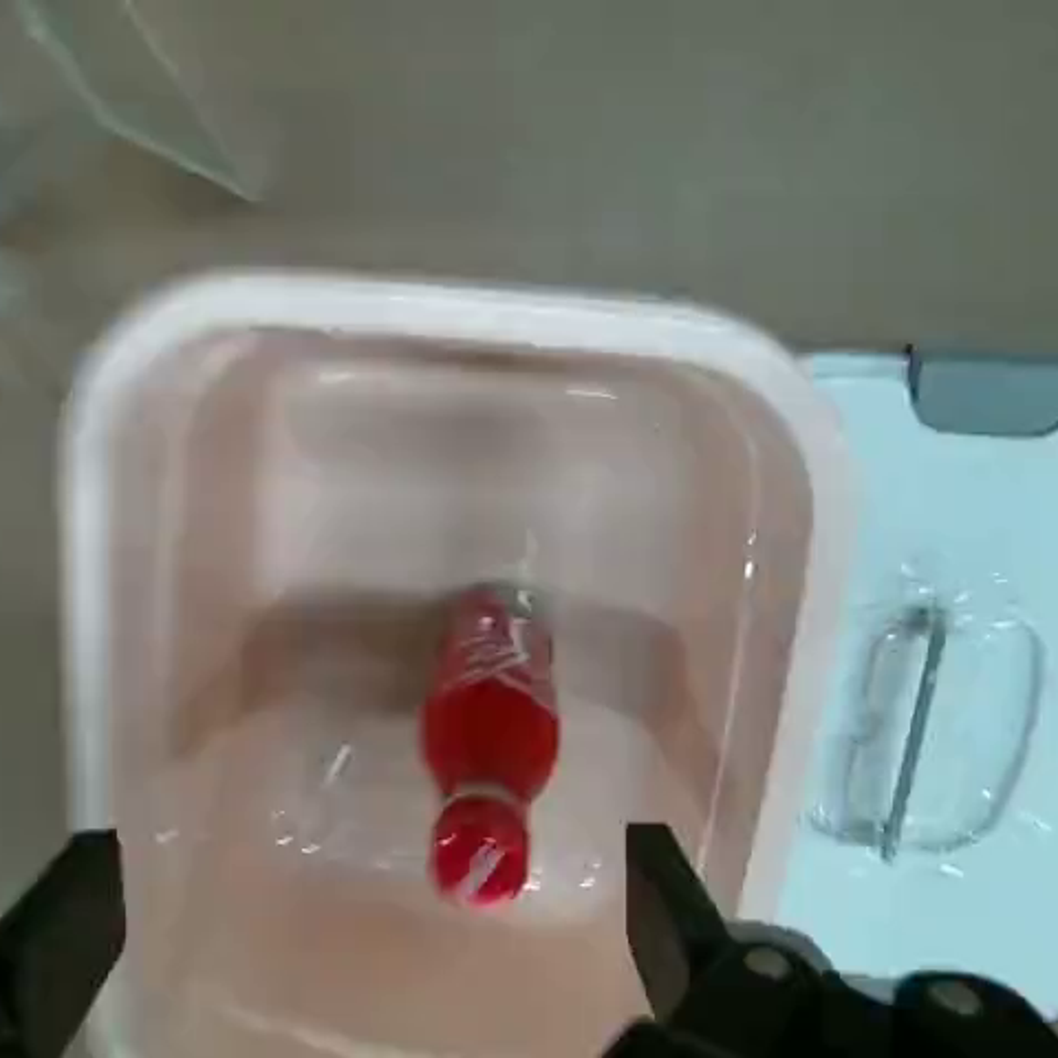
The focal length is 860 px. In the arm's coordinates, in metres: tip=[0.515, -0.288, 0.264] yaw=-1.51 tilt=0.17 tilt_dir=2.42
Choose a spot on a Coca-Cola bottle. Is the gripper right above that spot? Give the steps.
Coca-Cola bottle: pixel (494, 717)
Going straight down, the gripper lands at: (474, 525)
Gap right in the picture: about 0.015 m
Gap up in the picture: about -0.040 m
Picture right, in the arm's axes = (cos(yaw), sin(yaw)) = (cos(-1.51), sin(-1.51)) = (0.061, -0.998)
Picture up, in the arm's axes = (-sin(yaw), cos(yaw)) = (0.998, 0.061)
Move = gap right * picture right + gap up * picture up = 0.015 * (0.061, -0.998) + (-0.040) * (0.998, 0.061) = (-0.039, -0.017) m
Goal = tip + move = (0.515, -0.288) + (-0.039, -0.017) = (0.476, -0.305) m
Distance to move = sqrt((-0.039)^2 + (-0.017)^2) = 0.043 m
Lined up (within 0.02 m)? 0.043 >= 0.02, so no
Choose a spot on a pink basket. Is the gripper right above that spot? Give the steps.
Pink basket: pixel (448, 303)
Going straight down, the gripper lands at: (474, 525)
Gap right in the picture: about 0.002 m
Gap up in the picture: about 0.096 m
Picture right, in the arm's axes = (cos(yaw), sin(yaw)) = (cos(-1.51), sin(-1.51)) = (0.061, -0.998)
Picture up, in the arm's axes = (-sin(yaw), cos(yaw)) = (0.998, 0.061)
Move = gap right * picture right + gap up * picture up = 0.002 * (0.061, -0.998) + 0.096 * (0.998, 0.061) = (0.096, 0.004) m
Goal = tip + move = (0.515, -0.288) + (0.096, 0.004) = (0.611, -0.284) m
Distance to move = sqrt(0.096^2 + 0.004^2) = 0.096 m
Lined up (within 0.02 m)? 0.096 >= 0.02, so no
